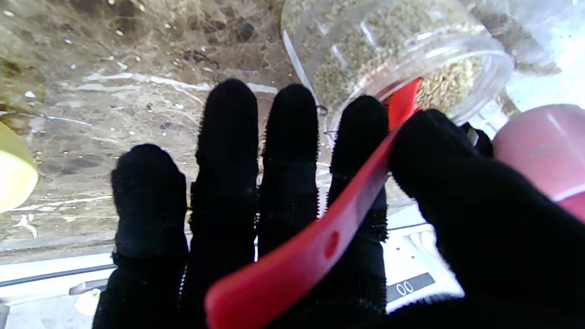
closest to lens, the jar near (x=394, y=53) or pixel (x=72, y=172):
the jar near (x=394, y=53)
depth at pixel (x=514, y=32):
24.8cm
pixel (x=296, y=112) depth (from camera):
10.3cm
